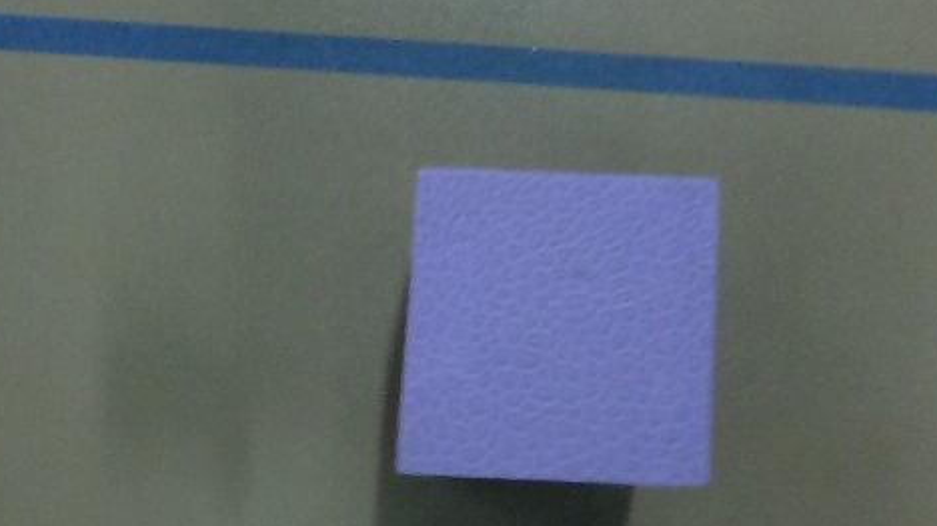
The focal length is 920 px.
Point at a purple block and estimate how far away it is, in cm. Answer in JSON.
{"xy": [559, 327], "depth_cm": 18.3}
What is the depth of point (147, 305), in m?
0.25
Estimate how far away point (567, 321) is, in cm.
18.3
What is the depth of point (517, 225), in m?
0.18
